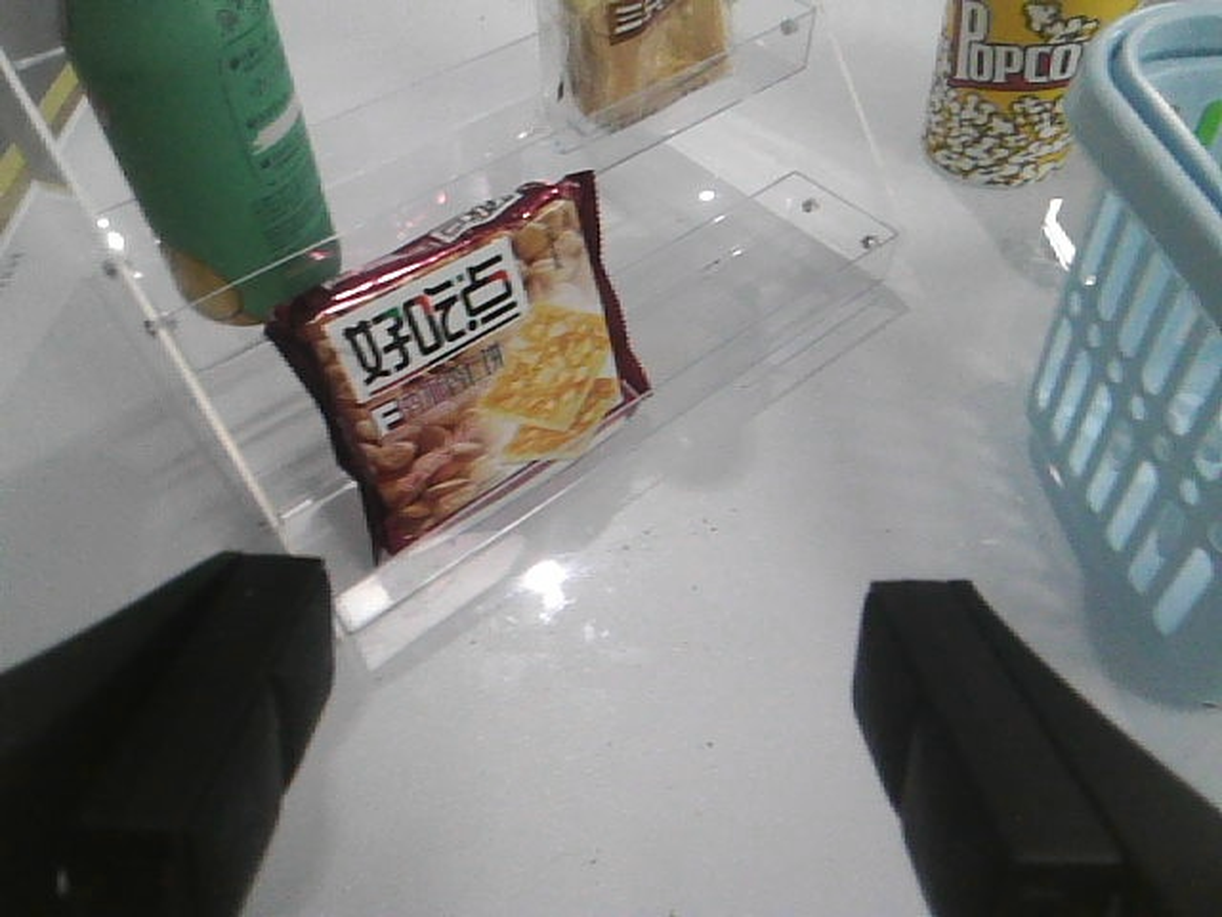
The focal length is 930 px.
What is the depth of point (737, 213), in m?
0.576
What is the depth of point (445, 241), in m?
0.367
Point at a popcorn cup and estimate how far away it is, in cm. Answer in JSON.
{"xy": [1007, 52], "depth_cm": 51.2}
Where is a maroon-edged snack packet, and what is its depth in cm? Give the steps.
Pixel: (464, 363)
Endpoints: (331, 433), (614, 291)
Apparent span = √((614 - 331)² + (433 - 291)²) = 317 px
Actual span ≈ 13.8 cm
Distance = focal length · actual span / apparent span = 930 · 13.8 / 317 = 40.5 cm
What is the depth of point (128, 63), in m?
0.291
